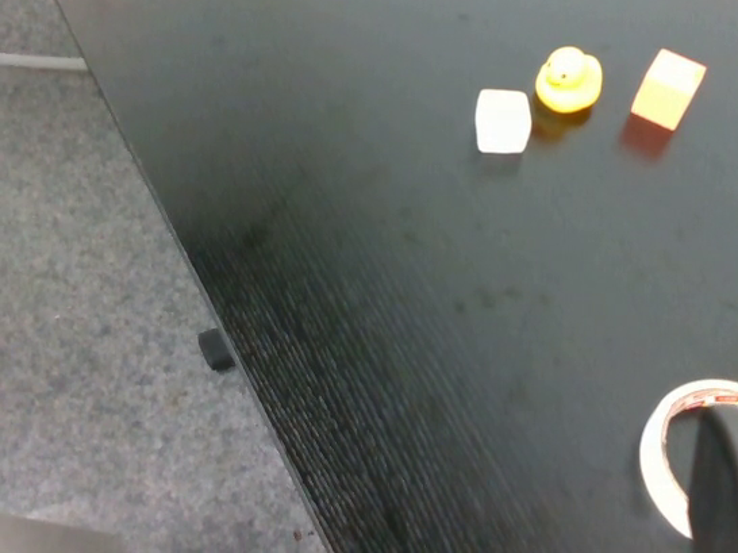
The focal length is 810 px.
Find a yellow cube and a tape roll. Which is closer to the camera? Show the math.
Yellow cube: pixel (673, 76), depth ≈ 58.6 cm
Tape roll: pixel (700, 394), depth ≈ 46.4 cm
Comparison: 46.4 < 58.6
Closer: tape roll
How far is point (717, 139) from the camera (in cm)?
60.5
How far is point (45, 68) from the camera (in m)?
1.449
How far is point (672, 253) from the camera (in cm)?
53.8
